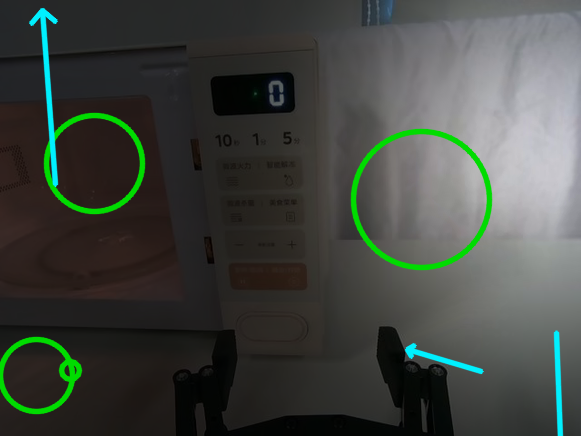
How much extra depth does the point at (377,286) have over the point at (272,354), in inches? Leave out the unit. 3.8
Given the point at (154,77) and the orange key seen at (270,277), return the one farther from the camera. orange key seen at (270,277)
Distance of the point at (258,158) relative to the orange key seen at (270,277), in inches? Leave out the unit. 3.5
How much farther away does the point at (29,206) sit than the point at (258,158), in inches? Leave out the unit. 10.6
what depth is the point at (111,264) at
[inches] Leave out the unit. 15.3
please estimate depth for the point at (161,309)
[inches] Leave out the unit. 12.8
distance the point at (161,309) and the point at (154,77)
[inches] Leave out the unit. 7.9
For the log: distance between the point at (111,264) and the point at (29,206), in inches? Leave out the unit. 8.9
